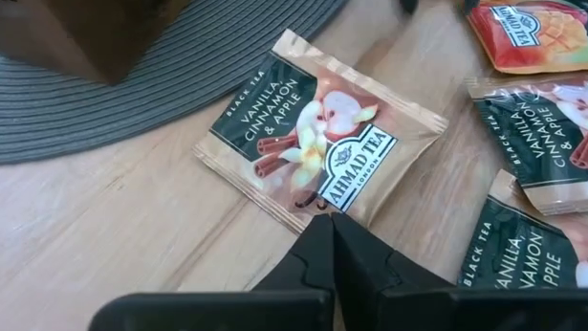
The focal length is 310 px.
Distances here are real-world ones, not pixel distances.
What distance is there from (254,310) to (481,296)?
2.6 centimetres

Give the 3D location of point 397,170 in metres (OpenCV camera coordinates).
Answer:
(0.039, 0.002, 0.115)

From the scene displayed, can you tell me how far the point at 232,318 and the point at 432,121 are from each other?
11.2cm

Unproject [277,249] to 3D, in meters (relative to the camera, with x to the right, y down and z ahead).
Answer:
(-0.006, 0.030, 0.113)

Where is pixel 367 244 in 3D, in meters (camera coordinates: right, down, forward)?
(0.018, 0.020, 0.077)

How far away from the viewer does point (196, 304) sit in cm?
3.5

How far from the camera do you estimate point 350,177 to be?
117mm

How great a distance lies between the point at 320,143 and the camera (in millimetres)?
125

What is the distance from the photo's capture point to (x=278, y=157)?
12.7cm

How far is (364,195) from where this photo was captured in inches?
4.43

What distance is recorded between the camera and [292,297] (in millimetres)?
35

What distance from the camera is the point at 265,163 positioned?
126 mm

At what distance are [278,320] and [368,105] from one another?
0.10 meters

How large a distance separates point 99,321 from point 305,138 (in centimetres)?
10.0

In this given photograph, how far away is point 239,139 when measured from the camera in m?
0.13

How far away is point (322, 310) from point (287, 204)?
0.08 meters

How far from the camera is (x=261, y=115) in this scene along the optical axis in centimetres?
13.4
